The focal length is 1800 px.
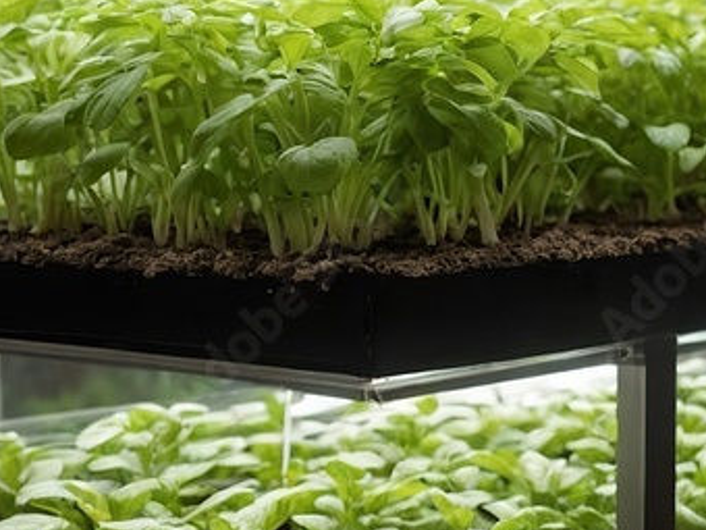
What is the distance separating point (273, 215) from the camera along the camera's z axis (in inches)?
86.2

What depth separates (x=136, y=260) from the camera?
2.27 meters

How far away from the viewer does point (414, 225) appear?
92.5 inches

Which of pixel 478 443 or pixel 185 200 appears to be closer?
pixel 185 200

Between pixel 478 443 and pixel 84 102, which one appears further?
pixel 478 443

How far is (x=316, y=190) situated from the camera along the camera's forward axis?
201cm

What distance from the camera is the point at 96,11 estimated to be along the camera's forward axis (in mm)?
2378

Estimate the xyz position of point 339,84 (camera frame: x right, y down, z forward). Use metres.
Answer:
(-0.02, -0.22, 2.19)

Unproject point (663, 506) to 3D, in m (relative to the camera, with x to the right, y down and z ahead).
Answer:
(0.40, 0.31, 2.32)

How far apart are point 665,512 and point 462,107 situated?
62 centimetres

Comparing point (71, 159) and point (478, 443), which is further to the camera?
point (478, 443)

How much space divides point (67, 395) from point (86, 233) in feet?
6.75

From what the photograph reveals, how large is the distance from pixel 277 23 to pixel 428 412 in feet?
3.43

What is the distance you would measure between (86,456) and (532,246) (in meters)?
1.00

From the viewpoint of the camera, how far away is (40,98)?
2501mm

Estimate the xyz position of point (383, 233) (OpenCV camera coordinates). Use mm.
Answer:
(38, -39, 2233)

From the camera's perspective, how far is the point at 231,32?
2.29 metres

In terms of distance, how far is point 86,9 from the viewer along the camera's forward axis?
2.42 metres

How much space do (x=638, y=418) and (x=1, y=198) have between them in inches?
46.1

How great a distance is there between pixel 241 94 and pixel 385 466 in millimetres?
883

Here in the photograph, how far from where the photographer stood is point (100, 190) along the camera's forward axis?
250cm
